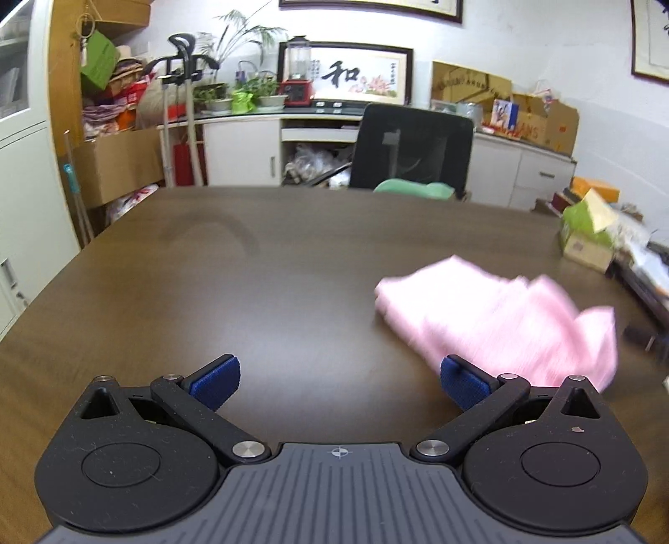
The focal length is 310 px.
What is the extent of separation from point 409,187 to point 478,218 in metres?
0.550

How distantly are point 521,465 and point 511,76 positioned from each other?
244.5cm

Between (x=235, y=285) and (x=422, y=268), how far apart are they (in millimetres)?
222

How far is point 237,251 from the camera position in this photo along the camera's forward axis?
39.0 centimetres

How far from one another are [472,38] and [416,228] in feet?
6.652

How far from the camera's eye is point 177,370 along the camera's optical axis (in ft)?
0.759

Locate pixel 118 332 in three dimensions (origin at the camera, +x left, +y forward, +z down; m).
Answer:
(0.227, 0.256, 0.048)

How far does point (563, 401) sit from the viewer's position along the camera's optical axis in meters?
0.067

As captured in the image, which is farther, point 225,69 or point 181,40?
point 225,69

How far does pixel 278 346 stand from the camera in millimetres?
264

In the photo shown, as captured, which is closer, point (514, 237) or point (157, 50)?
point (514, 237)

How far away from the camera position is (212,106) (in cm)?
140.7

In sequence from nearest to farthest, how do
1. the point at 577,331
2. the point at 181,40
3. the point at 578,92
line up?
the point at 577,331 < the point at 181,40 < the point at 578,92

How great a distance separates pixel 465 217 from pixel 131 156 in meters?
1.613

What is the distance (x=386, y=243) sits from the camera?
0.425m

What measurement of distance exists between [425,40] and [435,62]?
179 mm

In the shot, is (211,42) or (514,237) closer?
(514,237)

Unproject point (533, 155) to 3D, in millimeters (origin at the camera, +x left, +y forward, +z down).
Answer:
(-1068, 1400, -724)

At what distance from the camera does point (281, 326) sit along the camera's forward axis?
0.285m

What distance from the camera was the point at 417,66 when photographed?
5.430 ft

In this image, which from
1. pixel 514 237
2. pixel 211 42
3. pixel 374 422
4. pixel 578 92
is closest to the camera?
pixel 374 422

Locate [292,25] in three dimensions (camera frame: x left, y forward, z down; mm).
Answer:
(322, 1498, -1692)

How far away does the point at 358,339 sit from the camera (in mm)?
277
